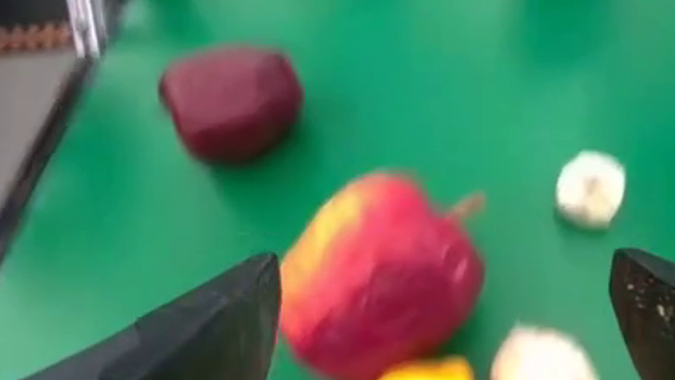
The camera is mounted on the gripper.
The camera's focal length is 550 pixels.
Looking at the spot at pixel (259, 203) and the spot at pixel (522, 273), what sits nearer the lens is the spot at pixel (522, 273).
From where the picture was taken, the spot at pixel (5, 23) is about 20.0 inches away.
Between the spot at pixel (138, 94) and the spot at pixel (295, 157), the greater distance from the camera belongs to the spot at pixel (138, 94).
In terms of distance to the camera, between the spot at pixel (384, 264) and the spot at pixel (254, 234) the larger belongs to the spot at pixel (254, 234).
